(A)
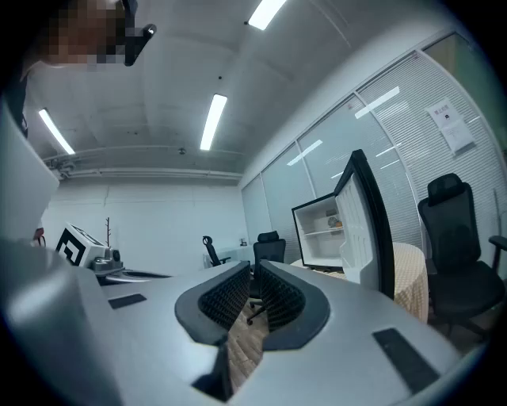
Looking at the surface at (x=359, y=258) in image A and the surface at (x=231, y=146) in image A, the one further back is the surface at (x=231, y=146) in image A.
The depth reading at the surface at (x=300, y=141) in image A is 5.6 ft.
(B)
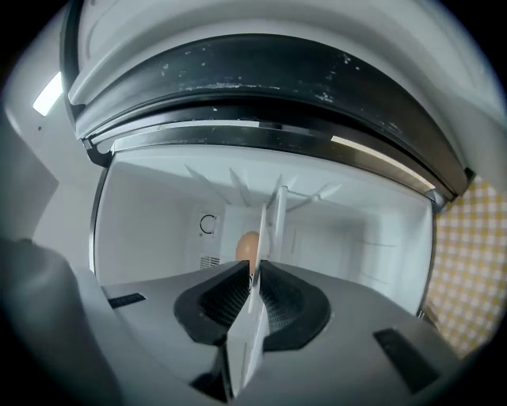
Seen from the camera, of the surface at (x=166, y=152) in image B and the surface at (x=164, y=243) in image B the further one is the surface at (x=164, y=243) in image B.
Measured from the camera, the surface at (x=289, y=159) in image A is 6.3 ft away.
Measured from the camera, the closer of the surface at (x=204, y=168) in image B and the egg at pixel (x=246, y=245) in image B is the surface at (x=204, y=168) in image B.
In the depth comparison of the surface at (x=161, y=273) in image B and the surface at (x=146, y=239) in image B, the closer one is the surface at (x=146, y=239) in image B.
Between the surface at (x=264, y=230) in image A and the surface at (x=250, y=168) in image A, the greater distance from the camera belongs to the surface at (x=250, y=168) in image A.
